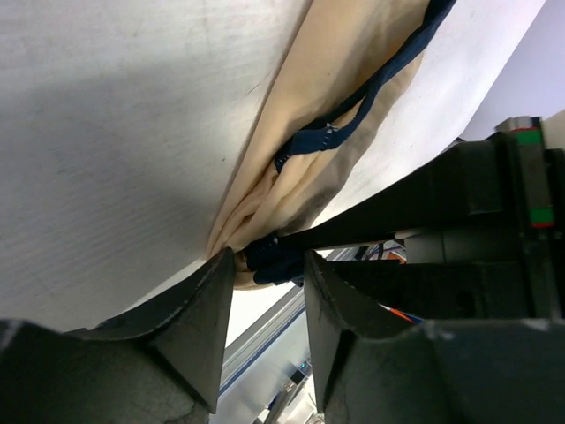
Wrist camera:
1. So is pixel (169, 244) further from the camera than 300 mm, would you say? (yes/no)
No.
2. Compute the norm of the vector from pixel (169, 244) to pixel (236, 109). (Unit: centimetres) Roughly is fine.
Around 5 cm.
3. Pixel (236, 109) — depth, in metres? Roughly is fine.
Around 0.11 m.
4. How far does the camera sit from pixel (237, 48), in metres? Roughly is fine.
Around 0.10 m.
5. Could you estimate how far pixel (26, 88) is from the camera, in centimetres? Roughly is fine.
Around 6 cm.
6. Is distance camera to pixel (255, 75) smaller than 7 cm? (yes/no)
No.
